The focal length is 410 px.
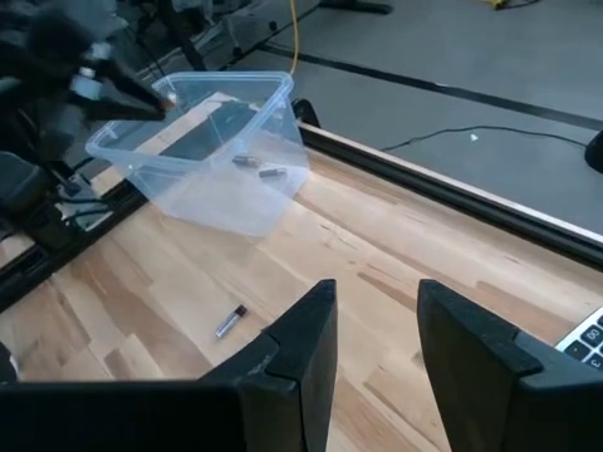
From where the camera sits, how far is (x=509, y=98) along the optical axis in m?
1.936

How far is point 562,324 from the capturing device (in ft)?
1.156

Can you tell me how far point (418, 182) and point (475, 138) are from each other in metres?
1.505

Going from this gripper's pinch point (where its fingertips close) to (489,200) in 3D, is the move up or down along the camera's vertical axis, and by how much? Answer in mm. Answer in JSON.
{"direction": "up", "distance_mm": 49}

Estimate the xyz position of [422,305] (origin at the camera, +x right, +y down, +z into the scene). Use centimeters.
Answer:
(3.0, 1.9, 9.7)

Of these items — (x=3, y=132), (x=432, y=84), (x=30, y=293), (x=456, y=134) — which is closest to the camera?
(x=30, y=293)

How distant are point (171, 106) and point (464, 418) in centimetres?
46.7

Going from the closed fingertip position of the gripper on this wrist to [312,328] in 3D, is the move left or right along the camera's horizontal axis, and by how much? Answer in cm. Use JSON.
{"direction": "left", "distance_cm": 2.0}

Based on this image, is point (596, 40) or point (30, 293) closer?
point (30, 293)

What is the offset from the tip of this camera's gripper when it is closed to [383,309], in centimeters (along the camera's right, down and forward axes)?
(6.6, 7.0, 32.0)

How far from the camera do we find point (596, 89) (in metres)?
1.779

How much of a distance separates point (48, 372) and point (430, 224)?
49.9 cm

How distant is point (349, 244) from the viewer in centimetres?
50.3

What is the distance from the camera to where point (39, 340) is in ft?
1.877

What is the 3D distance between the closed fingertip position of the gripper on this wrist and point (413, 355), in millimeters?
309

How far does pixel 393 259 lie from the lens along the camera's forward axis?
0.465 m

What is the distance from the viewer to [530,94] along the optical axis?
6.247ft

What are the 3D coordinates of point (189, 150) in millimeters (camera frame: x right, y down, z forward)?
(-187, -128, 713)

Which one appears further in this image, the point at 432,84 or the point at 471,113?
the point at 432,84

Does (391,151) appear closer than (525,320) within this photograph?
No

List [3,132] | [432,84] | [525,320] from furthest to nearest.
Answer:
[432,84], [3,132], [525,320]

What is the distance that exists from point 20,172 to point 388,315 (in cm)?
51.6

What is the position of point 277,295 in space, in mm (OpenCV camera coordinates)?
(-27, 82, 487)

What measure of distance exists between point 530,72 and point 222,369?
8.058 feet

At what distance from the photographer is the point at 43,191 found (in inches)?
23.98

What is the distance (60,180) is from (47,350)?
35.5cm

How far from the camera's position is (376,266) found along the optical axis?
466 millimetres
